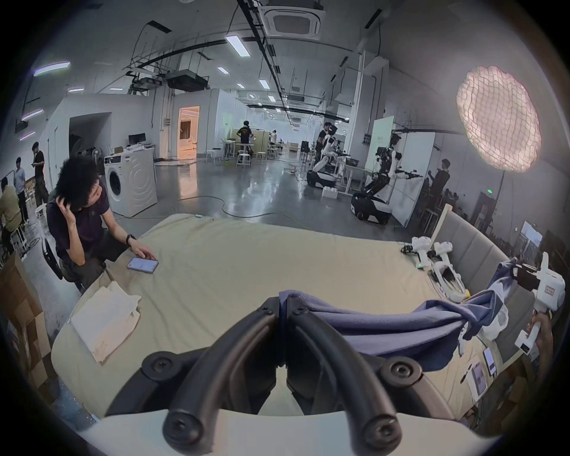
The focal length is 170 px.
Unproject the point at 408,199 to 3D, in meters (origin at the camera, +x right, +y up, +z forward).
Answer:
(2.193, 0.526, 2.467)

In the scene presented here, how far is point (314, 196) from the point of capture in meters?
3.323

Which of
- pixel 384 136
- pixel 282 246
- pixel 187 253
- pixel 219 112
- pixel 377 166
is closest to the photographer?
pixel 187 253

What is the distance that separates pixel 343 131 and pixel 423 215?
4.753m

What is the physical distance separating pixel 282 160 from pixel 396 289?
20.700ft

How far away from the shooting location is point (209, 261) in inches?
25.96

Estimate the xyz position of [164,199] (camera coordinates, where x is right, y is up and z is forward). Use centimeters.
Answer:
(-198.4, 48.3, 228.0)

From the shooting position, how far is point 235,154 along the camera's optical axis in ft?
19.366

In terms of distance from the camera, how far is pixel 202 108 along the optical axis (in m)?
4.854

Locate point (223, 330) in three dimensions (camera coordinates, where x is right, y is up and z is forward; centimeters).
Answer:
(-17.9, -29.8, 41.2)

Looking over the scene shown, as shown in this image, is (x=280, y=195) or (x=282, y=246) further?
(x=280, y=195)

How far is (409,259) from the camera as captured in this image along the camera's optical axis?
2.872 ft

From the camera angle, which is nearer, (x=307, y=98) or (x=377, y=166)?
(x=377, y=166)

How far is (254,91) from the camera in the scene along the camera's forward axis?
17.470ft

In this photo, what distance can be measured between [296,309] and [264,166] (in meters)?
5.582

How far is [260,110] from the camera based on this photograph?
5.601 m

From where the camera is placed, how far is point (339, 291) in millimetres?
619

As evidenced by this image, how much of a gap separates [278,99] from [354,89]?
121.16 inches

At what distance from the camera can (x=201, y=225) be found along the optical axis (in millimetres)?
893

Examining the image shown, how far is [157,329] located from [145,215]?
2.077 m

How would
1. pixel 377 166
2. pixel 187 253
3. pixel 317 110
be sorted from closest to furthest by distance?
pixel 187 253
pixel 377 166
pixel 317 110

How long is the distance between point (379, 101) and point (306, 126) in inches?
118.10

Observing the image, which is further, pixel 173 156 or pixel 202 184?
pixel 173 156
